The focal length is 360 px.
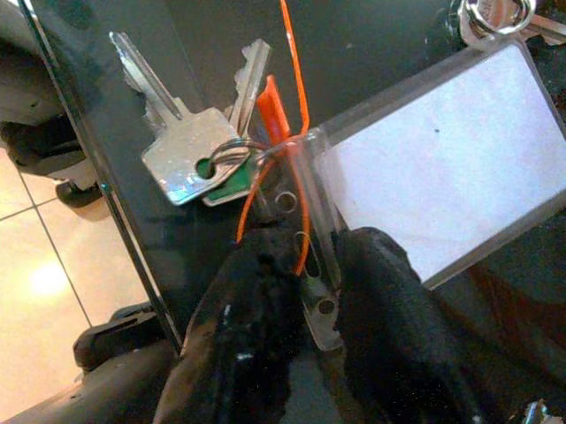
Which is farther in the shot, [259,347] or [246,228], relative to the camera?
[246,228]

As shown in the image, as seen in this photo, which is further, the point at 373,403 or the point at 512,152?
the point at 512,152

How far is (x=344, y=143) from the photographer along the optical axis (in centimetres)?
10.6

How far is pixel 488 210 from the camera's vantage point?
0.368 feet

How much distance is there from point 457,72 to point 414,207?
4.7 cm

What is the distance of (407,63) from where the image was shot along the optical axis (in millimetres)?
123

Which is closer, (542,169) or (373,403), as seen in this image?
(373,403)

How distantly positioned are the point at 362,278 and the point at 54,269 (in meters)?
0.780

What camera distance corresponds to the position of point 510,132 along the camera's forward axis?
115 mm

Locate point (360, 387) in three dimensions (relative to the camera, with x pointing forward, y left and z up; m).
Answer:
(0.071, -0.016, -0.036)

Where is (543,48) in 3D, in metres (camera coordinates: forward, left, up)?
(0.133, -0.098, 0.060)

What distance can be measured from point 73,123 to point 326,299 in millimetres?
90

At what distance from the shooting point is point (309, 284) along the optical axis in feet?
0.331

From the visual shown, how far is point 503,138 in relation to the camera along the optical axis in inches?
4.50

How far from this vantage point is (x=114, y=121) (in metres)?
0.107

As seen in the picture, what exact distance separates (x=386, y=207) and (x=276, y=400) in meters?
0.062

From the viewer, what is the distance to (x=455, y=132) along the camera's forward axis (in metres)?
0.112

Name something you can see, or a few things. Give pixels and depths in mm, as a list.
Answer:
- keys (196, 156): 99 mm
- tag (433, 185): 110 mm
